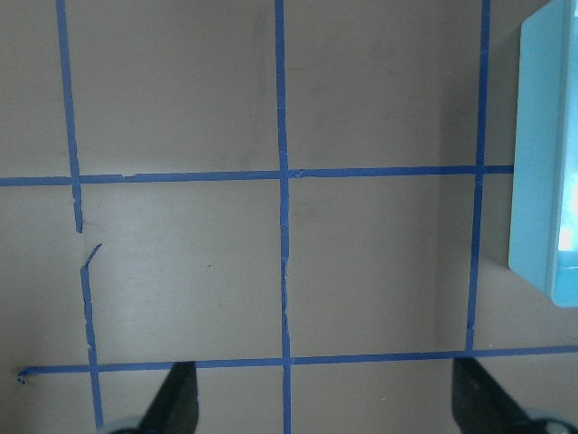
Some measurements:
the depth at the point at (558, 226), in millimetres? Close to 421mm.
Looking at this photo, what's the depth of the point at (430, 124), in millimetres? Roughly 502mm.
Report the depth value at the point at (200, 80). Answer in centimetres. Roughly 48.4cm from the viewpoint.
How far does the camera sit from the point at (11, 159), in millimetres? I'd say 491mm.
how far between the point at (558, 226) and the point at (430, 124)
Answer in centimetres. That's roughly 17.7cm.
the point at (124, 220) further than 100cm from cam no
